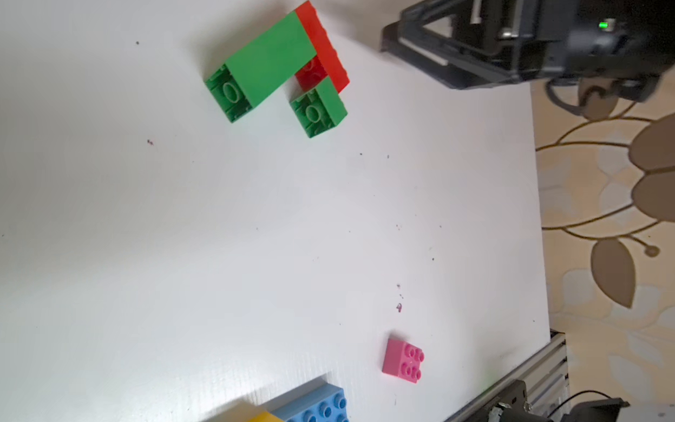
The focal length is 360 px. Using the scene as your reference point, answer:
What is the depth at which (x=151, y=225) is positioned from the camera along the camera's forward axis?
0.21 metres

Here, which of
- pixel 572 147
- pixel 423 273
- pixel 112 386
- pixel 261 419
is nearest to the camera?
pixel 112 386

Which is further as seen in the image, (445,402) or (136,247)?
(445,402)

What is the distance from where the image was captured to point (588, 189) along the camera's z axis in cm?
68.0

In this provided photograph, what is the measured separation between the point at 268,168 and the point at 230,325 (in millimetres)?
112

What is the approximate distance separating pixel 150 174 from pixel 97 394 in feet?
0.40

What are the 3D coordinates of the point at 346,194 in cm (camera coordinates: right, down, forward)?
(0.6, -1.2, 33.0)

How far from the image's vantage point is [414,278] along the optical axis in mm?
390

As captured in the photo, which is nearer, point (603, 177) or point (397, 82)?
point (397, 82)

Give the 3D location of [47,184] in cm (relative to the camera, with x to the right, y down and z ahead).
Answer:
(-15.2, -1.3, 17.3)

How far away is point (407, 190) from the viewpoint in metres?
0.40

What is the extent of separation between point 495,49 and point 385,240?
0.549 ft

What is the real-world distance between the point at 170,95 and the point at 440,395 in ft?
1.26

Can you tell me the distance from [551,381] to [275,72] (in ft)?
2.15

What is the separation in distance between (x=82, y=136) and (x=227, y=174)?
0.291 feet

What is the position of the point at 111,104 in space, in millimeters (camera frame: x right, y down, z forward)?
(-131, -58, 202)

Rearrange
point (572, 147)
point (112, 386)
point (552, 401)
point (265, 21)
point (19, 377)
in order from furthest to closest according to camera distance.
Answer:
point (572, 147), point (552, 401), point (265, 21), point (112, 386), point (19, 377)

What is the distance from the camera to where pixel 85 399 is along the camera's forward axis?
17.1cm

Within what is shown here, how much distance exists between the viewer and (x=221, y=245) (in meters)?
0.24

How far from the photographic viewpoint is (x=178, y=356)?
0.682ft

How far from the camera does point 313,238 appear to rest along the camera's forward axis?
29.7 centimetres

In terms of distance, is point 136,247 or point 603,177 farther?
point 603,177

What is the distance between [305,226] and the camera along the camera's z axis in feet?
0.96
